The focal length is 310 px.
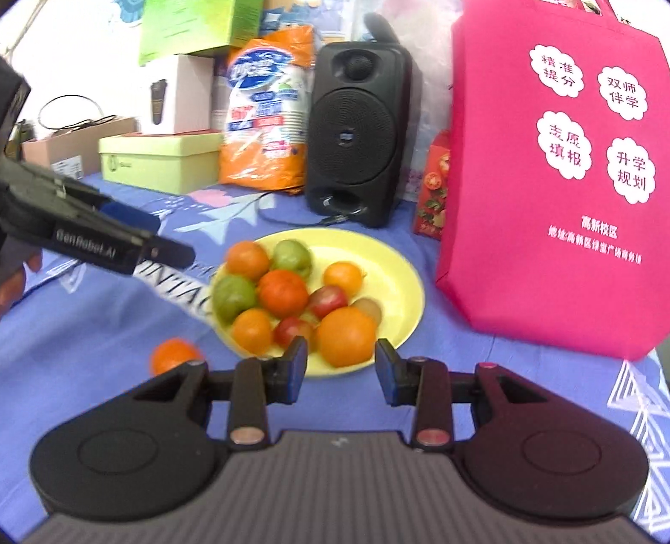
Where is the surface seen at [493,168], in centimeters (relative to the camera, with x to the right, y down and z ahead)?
(13.3, -8.7, 23.2)

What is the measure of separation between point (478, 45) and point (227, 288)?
335mm

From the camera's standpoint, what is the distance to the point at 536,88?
0.753ft

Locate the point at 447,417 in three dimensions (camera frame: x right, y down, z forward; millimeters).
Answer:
(26, 33, 64)

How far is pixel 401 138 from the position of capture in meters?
0.34

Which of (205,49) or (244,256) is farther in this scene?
(205,49)

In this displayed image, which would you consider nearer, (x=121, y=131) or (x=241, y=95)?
(x=241, y=95)

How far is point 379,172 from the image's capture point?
0.35 m

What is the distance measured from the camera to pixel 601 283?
0.22m

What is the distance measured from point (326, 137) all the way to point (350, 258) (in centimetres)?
15.6

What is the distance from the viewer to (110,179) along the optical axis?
505 millimetres

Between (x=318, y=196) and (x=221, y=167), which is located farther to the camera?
(x=221, y=167)

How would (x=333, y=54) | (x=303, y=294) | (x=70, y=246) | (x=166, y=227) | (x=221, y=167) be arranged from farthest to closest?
(x=221, y=167), (x=166, y=227), (x=333, y=54), (x=303, y=294), (x=70, y=246)

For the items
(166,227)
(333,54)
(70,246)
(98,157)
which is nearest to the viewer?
(70,246)

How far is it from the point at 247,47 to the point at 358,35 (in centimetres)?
17.3

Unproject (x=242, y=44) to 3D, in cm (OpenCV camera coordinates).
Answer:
(-14.8, -36.1, 39.3)

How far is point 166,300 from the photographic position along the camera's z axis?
26.0cm

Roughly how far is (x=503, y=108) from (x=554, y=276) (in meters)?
0.16

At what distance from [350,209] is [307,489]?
374mm

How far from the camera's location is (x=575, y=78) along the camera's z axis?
0.22m

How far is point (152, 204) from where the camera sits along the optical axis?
41.3cm

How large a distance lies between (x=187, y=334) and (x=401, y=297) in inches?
7.28

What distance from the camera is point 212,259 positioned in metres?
0.32
